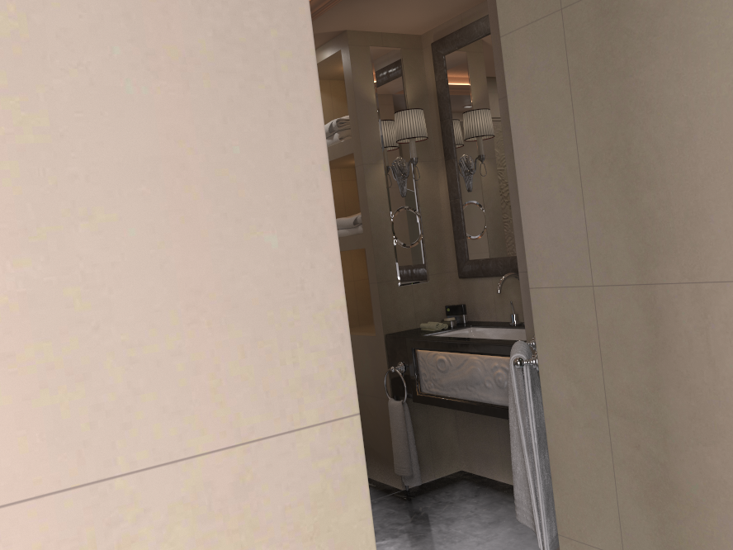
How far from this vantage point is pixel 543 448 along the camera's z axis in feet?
7.44

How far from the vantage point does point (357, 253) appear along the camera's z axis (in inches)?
184

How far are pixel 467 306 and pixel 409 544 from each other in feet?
4.54

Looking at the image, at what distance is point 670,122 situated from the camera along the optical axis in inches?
57.6

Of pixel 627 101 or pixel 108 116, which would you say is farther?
pixel 627 101

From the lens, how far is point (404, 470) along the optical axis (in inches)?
148

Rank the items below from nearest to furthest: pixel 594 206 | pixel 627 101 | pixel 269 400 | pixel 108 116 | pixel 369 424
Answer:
pixel 108 116, pixel 269 400, pixel 627 101, pixel 594 206, pixel 369 424

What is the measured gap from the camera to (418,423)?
13.3 feet

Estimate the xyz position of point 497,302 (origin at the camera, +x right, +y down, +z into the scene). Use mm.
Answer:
(695, 147, 3895)

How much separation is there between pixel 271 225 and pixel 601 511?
144 cm

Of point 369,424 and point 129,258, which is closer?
point 129,258

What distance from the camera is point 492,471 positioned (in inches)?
156

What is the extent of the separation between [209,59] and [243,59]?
29mm

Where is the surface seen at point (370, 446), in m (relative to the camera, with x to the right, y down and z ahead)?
(0.02, 0.98, 4.21)

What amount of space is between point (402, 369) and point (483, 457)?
28.1 inches

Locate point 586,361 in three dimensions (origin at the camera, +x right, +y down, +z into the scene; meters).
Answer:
(0.52, 0.20, 1.72)

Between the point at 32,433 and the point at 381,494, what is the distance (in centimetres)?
363

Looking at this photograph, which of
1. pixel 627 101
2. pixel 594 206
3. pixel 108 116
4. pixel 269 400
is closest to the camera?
pixel 108 116

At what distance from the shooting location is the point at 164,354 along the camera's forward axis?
550 mm

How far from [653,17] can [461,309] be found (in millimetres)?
2636

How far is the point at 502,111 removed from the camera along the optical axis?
8.72ft

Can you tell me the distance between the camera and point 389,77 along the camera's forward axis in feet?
13.2

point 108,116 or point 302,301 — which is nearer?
point 108,116
